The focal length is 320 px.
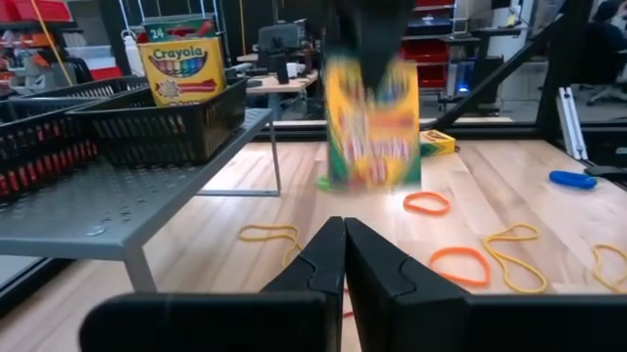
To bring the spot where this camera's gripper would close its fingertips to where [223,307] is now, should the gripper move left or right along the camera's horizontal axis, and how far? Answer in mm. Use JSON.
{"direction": "left", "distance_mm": 20}

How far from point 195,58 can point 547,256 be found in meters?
0.423

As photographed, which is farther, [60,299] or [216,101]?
[60,299]

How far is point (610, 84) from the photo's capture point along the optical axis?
330.5 centimetres

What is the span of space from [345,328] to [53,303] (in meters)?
0.298

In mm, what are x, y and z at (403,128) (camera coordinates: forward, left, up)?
(240, -66, 38)

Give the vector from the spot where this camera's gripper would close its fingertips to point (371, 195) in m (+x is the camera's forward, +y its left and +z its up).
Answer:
(0.377, -0.075, -0.006)

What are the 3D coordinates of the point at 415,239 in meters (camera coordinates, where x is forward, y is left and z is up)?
(0.383, -0.121, -0.073)

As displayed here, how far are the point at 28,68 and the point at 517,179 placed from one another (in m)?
3.040

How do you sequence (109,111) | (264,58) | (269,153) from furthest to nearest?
(264,58), (269,153), (109,111)

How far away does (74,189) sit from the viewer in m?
0.237

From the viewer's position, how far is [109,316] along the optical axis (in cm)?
3.5

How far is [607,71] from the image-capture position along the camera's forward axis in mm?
3280

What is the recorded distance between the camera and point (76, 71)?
217.2 centimetres

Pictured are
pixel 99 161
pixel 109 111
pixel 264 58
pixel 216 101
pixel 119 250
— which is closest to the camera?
pixel 119 250

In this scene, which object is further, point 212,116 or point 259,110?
point 259,110

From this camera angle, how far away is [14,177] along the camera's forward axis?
223mm

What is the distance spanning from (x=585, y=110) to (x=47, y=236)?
4.117 metres

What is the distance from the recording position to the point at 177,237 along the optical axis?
41.6 cm

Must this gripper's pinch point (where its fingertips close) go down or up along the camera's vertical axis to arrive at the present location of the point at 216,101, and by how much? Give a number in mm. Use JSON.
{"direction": "up", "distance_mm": 85}

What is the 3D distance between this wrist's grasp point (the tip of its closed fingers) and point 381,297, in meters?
0.046

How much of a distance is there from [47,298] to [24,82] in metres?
2.824

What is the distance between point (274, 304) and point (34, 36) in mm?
3070

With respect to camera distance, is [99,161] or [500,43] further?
[500,43]

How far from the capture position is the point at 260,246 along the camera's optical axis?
1.270ft

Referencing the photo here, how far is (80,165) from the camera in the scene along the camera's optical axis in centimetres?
28.2

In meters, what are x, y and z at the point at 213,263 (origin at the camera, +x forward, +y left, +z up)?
(0.364, 0.118, -0.097)
